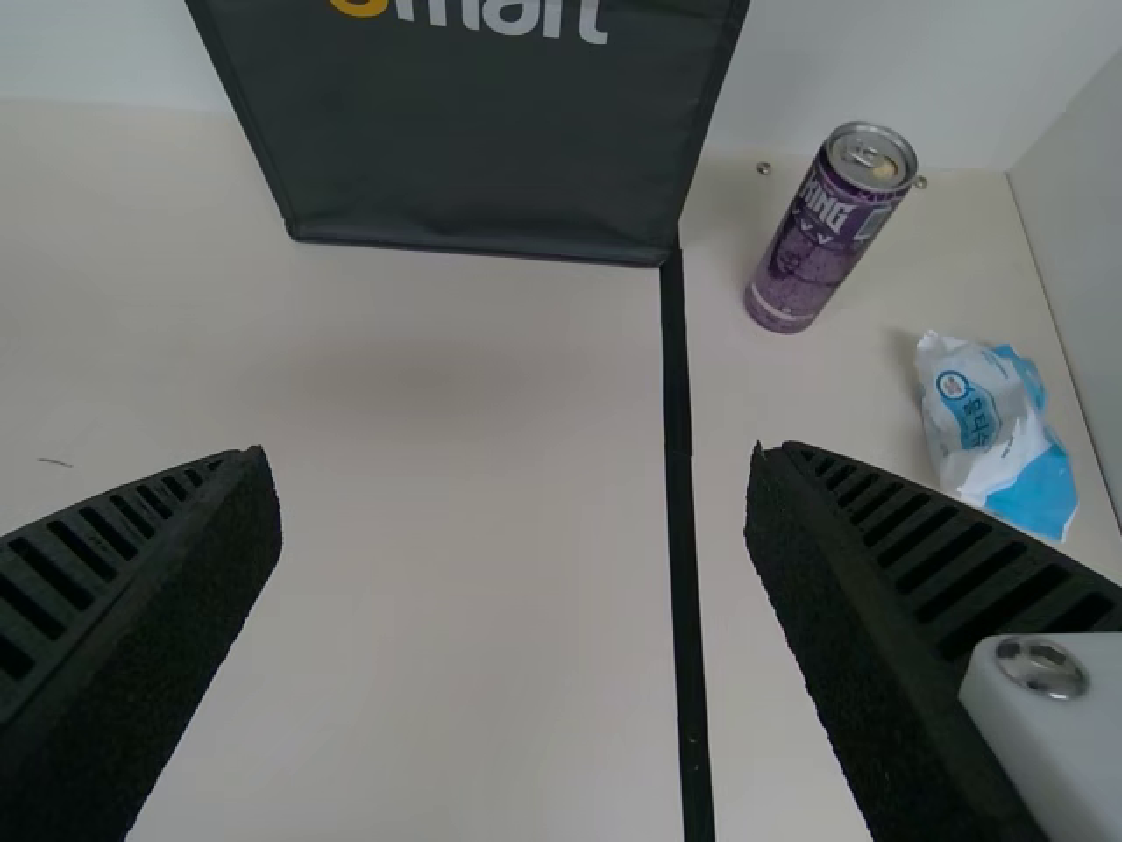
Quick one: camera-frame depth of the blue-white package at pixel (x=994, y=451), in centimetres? Around 43.0 cm.
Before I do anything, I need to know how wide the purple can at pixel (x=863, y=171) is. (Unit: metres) Looks like 0.052 m.
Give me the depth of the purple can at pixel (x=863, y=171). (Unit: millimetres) The depth is 398 mm.
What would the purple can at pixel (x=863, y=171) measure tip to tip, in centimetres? Somewhere around 15.4 cm.
